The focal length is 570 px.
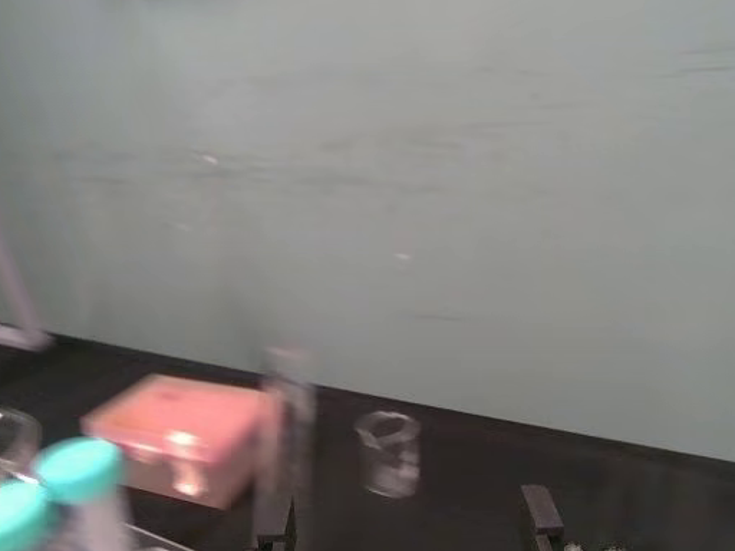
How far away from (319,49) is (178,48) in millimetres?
243

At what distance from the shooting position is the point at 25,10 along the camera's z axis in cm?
98.4

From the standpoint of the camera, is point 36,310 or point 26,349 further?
point 36,310

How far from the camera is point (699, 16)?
0.581m

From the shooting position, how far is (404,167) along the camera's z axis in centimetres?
77.0

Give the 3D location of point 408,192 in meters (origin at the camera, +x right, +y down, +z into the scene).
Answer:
(0.056, -0.112, 0.778)

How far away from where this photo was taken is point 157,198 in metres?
0.985

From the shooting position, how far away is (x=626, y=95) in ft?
2.065

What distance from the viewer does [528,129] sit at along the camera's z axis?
2.249 feet

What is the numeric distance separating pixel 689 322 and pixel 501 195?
27.3cm

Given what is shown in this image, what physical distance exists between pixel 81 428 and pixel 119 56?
0.648 m

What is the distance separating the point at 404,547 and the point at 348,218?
0.542 meters

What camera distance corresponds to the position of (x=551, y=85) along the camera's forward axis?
2.166ft

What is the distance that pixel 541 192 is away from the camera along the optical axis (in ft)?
2.297

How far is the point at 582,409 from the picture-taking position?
2.496ft

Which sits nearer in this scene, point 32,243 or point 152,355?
point 152,355

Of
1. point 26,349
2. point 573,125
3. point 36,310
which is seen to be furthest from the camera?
point 36,310

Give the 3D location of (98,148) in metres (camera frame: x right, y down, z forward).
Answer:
(-0.474, -0.223, 1.011)

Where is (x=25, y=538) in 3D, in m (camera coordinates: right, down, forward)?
(-0.141, 0.109, 0.226)

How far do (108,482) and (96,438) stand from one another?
18.5cm

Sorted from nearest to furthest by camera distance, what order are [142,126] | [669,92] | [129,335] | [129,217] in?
[669,92] → [142,126] → [129,217] → [129,335]

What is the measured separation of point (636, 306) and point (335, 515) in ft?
1.574

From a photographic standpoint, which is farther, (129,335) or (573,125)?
(129,335)
